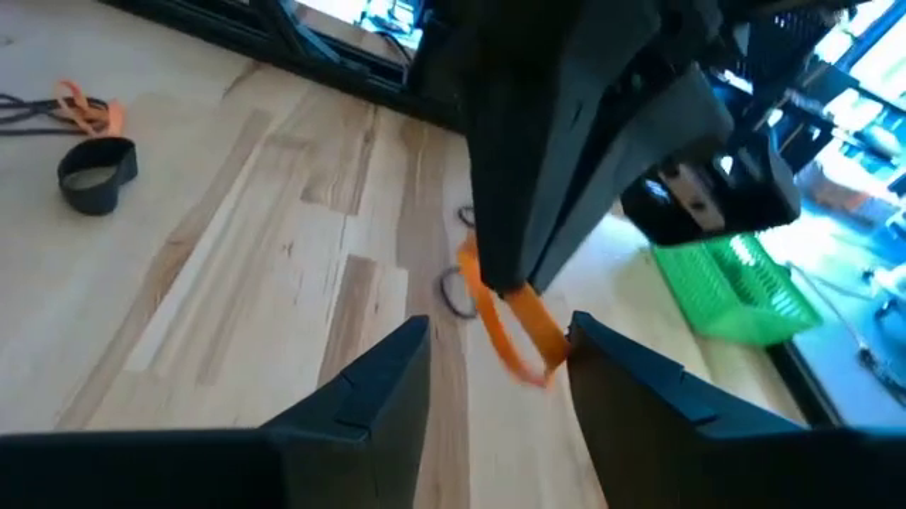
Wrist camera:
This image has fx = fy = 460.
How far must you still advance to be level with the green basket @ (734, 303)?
245 millimetres
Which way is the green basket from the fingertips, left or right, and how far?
Right by 213 millimetres
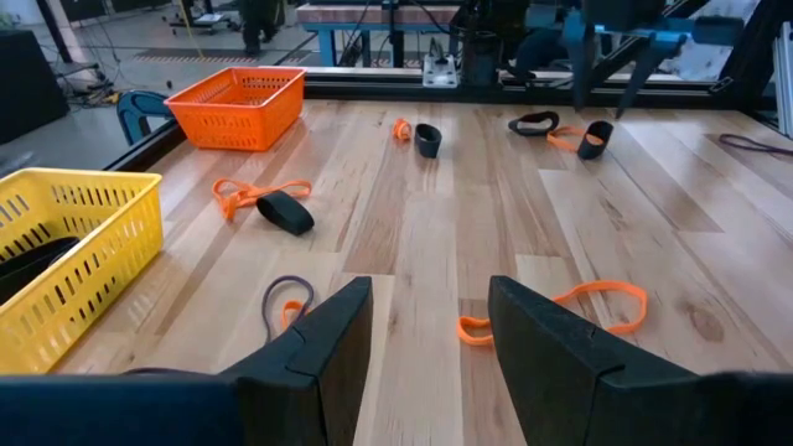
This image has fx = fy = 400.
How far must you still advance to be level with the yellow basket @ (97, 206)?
191 millimetres
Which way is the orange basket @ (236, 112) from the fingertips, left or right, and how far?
Left by 184 millimetres
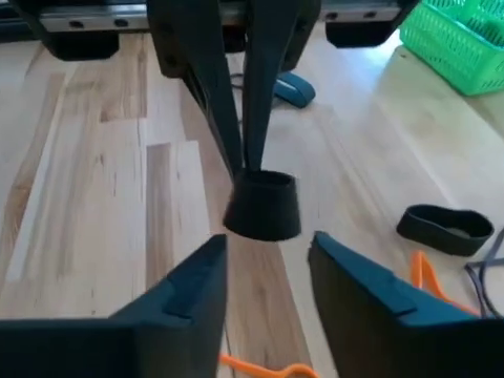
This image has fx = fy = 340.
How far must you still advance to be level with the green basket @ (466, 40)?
250 millimetres
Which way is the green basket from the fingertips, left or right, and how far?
Right by 199 millimetres
